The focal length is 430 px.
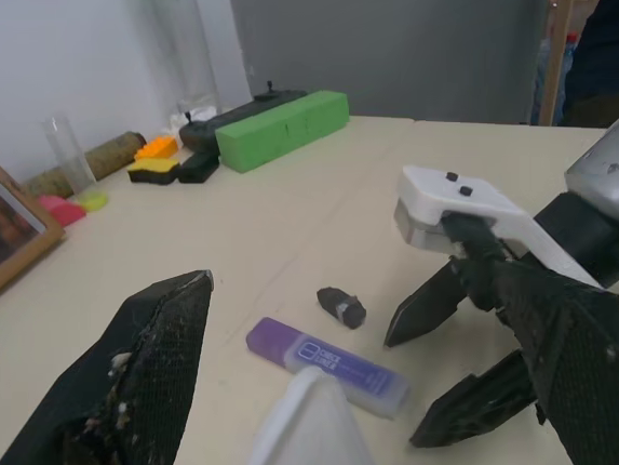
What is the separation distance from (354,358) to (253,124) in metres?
0.419

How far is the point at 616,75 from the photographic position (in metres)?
0.871

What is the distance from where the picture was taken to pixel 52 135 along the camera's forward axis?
0.541 m

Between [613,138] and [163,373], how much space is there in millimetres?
212

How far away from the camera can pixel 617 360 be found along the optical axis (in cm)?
6.1

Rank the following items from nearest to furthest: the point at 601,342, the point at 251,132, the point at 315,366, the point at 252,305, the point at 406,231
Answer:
the point at 601,342, the point at 406,231, the point at 315,366, the point at 252,305, the point at 251,132

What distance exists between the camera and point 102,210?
580 millimetres

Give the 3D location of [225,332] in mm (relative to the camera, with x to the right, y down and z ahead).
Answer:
(-65, 78, 331)

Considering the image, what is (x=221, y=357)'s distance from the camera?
12.18 inches

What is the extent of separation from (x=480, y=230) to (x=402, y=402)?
13.3 centimetres

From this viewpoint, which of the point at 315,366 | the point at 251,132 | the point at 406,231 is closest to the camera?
the point at 406,231

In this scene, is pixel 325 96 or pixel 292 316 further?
pixel 325 96

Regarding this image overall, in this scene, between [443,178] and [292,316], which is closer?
[443,178]

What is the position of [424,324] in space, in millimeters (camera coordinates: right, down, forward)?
(73, 60, 271)

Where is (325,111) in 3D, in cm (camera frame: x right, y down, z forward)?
(2.4, -18.0, 64.8)

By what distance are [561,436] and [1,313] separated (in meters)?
0.482

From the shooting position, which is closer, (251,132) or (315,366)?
(315,366)

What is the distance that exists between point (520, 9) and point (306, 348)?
86.3cm

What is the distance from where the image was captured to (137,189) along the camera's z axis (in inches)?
24.28

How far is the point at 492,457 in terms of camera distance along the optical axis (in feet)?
0.690

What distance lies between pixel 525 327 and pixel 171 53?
77.0 cm

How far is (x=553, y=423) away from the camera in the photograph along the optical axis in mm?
77

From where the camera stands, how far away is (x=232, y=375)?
29.4 centimetres
